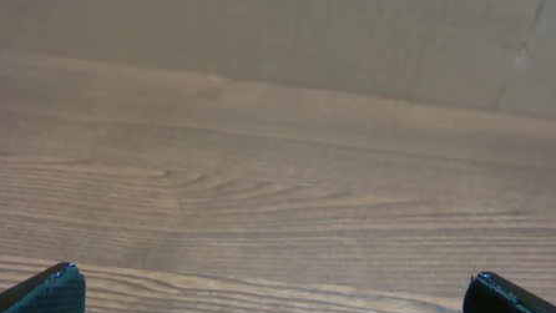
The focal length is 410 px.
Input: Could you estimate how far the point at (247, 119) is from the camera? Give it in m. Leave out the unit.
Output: 0.503
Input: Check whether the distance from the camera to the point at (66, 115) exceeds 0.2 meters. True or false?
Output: True
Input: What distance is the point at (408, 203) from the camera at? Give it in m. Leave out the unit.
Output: 0.405
